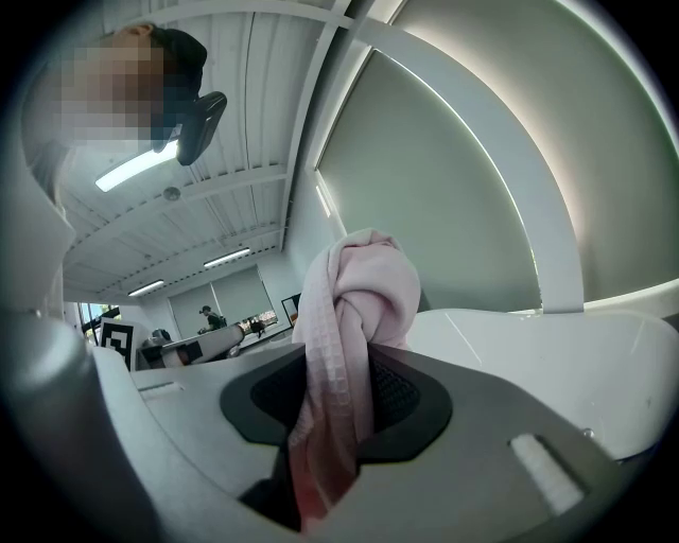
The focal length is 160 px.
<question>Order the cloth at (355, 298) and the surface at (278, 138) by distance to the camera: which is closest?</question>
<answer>cloth at (355, 298)</answer>
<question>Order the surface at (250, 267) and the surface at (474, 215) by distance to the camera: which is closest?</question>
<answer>surface at (474, 215)</answer>
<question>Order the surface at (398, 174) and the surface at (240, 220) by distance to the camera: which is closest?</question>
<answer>surface at (398, 174)</answer>
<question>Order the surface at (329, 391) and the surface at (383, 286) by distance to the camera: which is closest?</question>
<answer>surface at (329, 391)</answer>
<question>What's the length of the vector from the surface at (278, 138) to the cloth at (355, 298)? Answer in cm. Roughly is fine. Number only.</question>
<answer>226</answer>
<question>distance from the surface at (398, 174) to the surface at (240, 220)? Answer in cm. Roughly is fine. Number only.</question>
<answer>302</answer>
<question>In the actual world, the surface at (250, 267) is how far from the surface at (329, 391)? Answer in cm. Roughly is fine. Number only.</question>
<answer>501</answer>
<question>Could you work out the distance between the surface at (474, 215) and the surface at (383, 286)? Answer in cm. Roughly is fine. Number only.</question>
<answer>98</answer>
